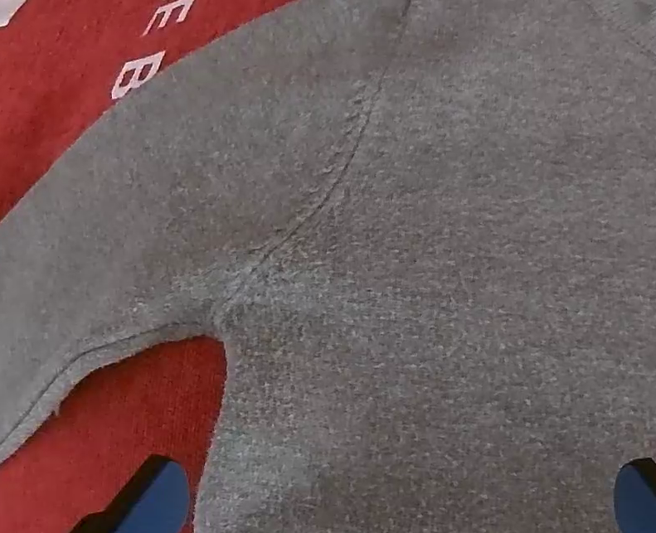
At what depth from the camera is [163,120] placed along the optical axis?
0.702 feet

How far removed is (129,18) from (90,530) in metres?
0.298

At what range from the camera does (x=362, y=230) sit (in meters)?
0.171

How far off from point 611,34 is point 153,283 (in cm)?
21.1

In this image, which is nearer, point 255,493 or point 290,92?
point 255,493

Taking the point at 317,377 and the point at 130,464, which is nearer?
the point at 317,377

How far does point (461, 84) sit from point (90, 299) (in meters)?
0.165

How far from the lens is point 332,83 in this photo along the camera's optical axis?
0.194m

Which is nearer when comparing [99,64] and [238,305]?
[238,305]

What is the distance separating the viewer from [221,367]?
7.22 inches

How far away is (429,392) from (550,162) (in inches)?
3.54

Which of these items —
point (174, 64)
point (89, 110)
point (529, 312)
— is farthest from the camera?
point (89, 110)

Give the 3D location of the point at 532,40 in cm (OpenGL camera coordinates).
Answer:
(8.0, 9.5, -18.3)

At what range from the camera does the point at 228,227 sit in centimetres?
18.1

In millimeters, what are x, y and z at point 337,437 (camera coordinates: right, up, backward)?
(2, -52, -152)

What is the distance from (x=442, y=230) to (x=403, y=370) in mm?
47

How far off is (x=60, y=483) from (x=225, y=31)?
229mm

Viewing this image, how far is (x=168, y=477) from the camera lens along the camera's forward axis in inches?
3.87

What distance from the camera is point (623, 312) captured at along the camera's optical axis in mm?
142

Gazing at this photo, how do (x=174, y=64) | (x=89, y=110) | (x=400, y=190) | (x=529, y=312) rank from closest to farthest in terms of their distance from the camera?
(x=529, y=312) → (x=400, y=190) → (x=174, y=64) → (x=89, y=110)

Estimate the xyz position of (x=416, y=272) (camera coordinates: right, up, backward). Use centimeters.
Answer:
(2.8, -0.2, -16.2)

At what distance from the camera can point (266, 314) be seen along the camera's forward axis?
0.543 feet

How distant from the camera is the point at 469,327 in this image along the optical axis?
0.153 meters
